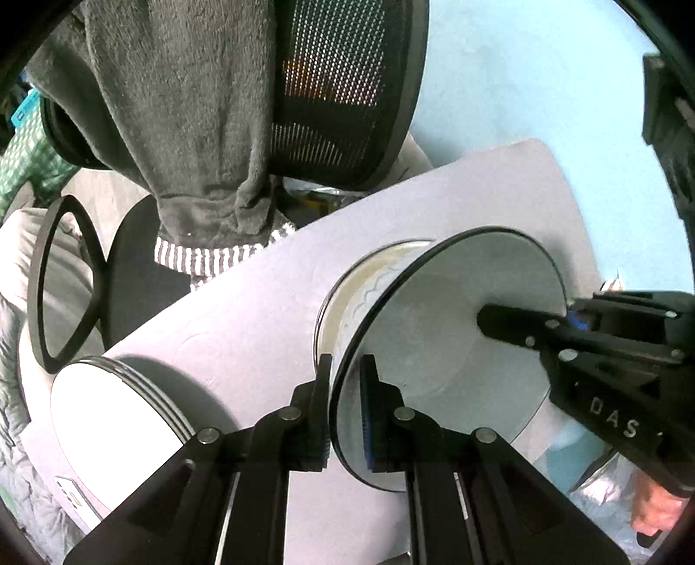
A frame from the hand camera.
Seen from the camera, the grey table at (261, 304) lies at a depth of 7.4 in.
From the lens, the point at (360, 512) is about 7.8 in away.
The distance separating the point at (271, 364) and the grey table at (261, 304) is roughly 1.8 in.
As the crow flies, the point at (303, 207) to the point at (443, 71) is 13.5 in.
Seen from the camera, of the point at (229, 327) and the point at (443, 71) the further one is the point at (443, 71).
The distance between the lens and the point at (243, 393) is 7.2 in.
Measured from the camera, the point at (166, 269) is 14.5 in away.
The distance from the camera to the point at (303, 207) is 16.8 in.
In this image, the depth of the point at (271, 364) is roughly 7.4 in.
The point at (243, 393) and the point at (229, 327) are 2.1 in apart.
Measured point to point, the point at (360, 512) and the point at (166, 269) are 17.2 in apart.
